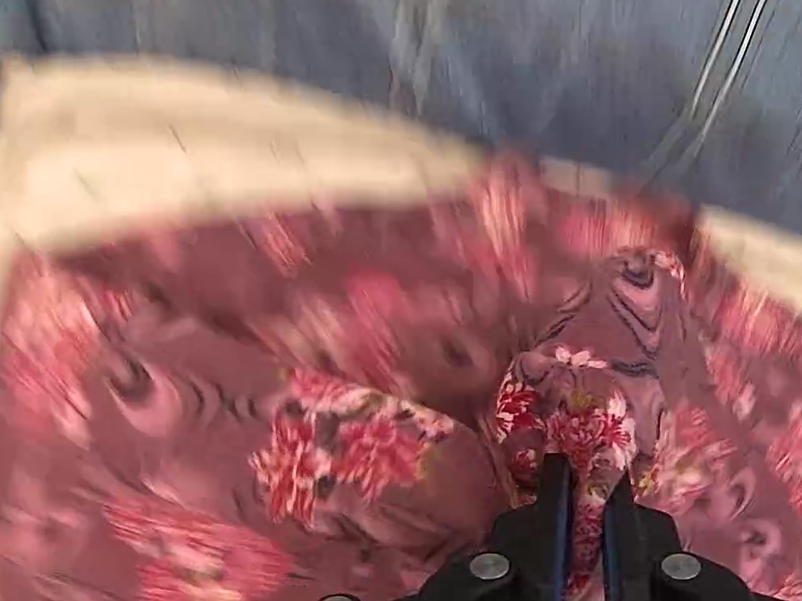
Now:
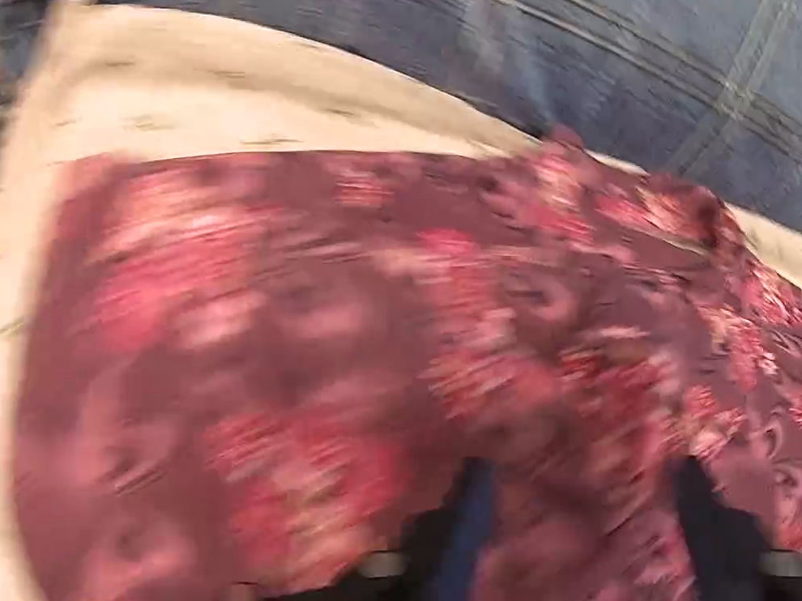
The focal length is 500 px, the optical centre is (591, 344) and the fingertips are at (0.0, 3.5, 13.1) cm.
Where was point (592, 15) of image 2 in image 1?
[533, 19]
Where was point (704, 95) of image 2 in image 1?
[670, 96]
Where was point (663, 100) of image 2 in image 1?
[623, 103]
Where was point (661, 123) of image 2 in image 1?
[624, 128]
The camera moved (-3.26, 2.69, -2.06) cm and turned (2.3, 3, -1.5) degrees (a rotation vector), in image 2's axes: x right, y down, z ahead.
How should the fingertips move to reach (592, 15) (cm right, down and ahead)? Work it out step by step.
In image 1: (533, 19)
Lens distortion: too large to triangulate
Depth ≈ 21.8 cm
Right of the camera ≈ 0.1 cm
Down from the camera ≈ -17.0 cm
Offset = (right, down, depth) − fingertips = (0.1, -17.0, 21.8) − (0.0, 3.5, 13.1) = (0.1, -20.5, 8.7) cm
Would the fingertips close on that exact spot? no
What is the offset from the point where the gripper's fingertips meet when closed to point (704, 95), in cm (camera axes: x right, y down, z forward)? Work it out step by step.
In image 1: (670, 96)
Lens distortion: too large to triangulate
Depth ≈ 25.7 cm
Right of the camera ≈ 6.5 cm
Down from the camera ≈ -14.3 cm
Offset = (right, down, depth) − fingertips = (6.5, -14.3, 25.7) − (0.0, 3.5, 13.1) = (6.5, -17.8, 12.6) cm
Would the fingertips close on that exact spot? no
